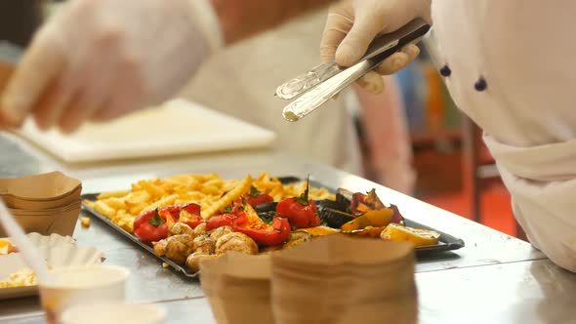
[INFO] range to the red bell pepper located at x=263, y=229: 5.6 ft
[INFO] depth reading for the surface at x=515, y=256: 5.7 ft
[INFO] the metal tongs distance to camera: 5.9 ft
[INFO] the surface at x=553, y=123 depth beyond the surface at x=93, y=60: 1.1 ft
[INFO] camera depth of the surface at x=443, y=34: 5.8 ft
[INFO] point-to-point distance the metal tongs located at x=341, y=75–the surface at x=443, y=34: 0.5 ft
